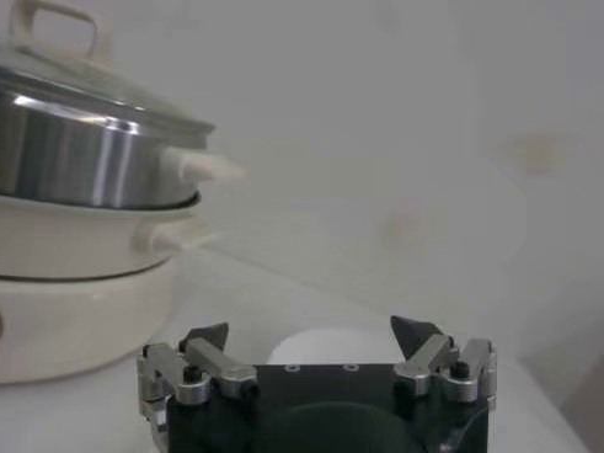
1. Give me the depth of the covered steamer @ column 32, row 148. (Unit: cm) Roughly is fine. Reply in plain English.
Roughly 24 cm.
2. Give me the depth of the spot at column 592, row 174. (Unit: cm) Roughly is fine. Reply in plain English.
Roughly 61 cm.
3. Give me the depth of the spot at column 254, row 152. (Unit: cm) Roughly is fine. Reply in plain English.
Roughly 68 cm.
4. Give me the depth of the spot at column 447, row 60. (Unit: cm) Roughly is fine. Reply in plain English.
Roughly 61 cm.
